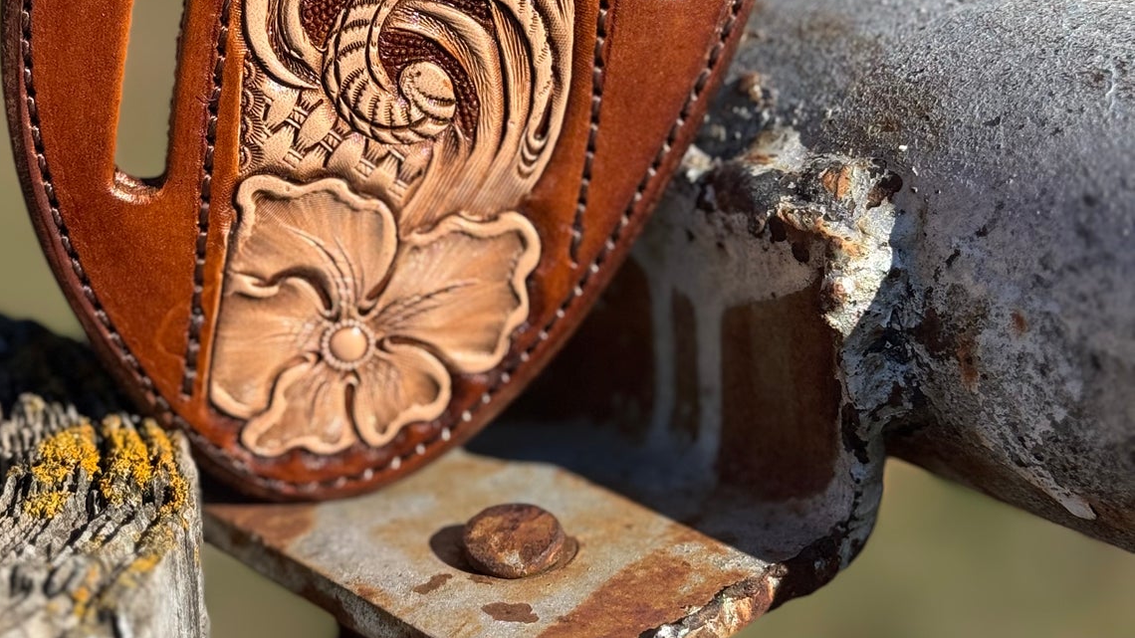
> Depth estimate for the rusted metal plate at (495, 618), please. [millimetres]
About 310 millimetres
